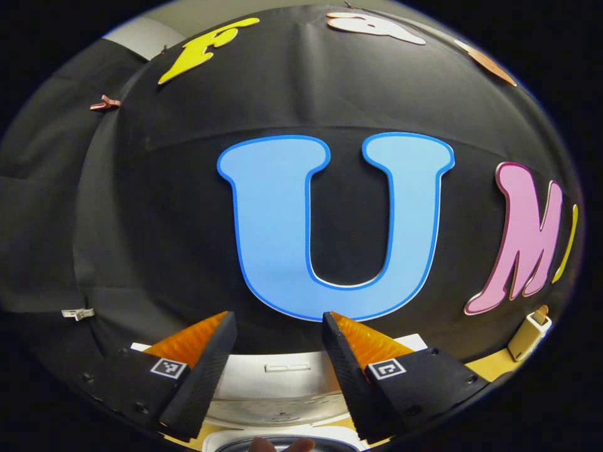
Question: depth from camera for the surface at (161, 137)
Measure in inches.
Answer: 12.2

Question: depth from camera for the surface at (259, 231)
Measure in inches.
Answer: 10.8

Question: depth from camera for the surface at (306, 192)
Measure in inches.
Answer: 9.8

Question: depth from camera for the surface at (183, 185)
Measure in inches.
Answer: 12.4

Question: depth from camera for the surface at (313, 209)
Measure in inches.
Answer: 10.2

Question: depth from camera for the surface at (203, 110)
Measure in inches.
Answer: 11.0

